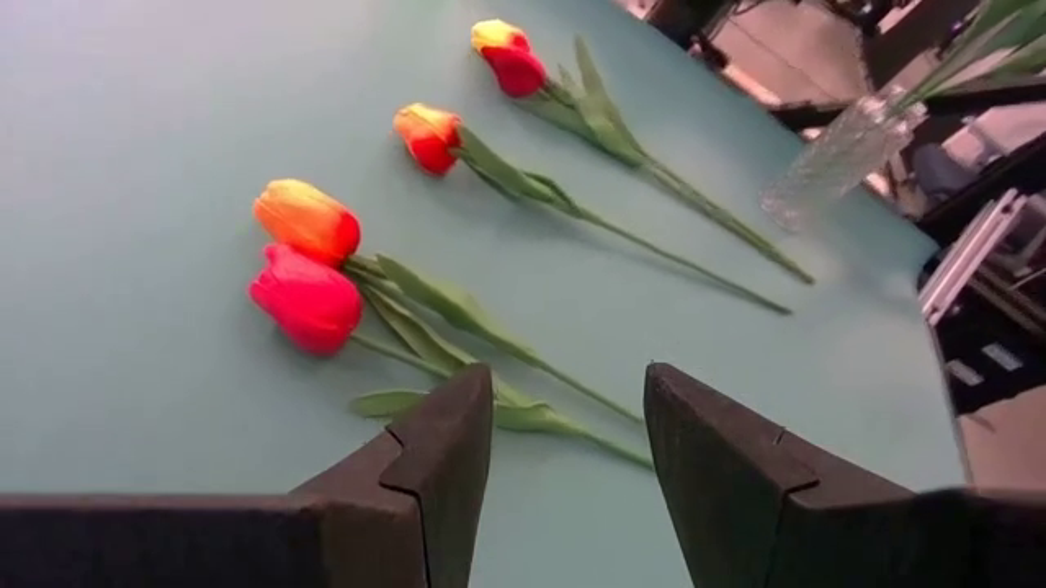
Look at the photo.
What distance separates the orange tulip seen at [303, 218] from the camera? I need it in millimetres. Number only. 219
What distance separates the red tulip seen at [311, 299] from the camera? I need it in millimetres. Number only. 204
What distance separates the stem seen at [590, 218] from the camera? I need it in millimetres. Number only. 351
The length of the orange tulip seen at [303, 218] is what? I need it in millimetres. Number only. 43
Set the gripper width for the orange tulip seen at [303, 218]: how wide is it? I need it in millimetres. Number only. 26
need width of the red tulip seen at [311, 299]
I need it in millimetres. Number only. 41
